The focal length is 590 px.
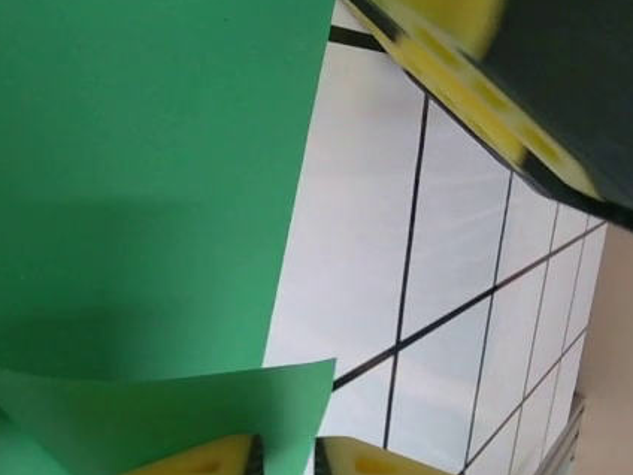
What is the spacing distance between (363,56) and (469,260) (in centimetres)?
12.6

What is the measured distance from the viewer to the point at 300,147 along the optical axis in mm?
144

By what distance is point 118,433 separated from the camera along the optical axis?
8.2 cm

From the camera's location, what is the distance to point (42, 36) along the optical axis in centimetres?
8.6

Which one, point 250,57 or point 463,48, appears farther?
point 250,57

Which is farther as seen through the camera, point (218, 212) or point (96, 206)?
point (218, 212)

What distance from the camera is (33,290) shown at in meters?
0.093

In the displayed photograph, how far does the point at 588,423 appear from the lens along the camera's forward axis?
64.3 centimetres

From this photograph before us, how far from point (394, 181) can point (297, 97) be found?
0.059 meters

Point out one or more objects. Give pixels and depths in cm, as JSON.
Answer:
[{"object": "paper", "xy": [75, 109], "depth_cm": 9.3}]

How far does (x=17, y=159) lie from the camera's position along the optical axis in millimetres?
87

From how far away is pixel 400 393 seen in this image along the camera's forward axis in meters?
0.226

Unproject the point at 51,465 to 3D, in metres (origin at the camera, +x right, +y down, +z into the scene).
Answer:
(-0.047, 0.040, 0.101)

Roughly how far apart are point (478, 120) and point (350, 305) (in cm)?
6.9

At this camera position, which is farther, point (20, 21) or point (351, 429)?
point (351, 429)

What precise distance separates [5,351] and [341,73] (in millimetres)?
103

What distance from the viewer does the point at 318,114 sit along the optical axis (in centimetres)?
14.8

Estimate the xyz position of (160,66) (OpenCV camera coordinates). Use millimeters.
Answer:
(-28, -31, 105)
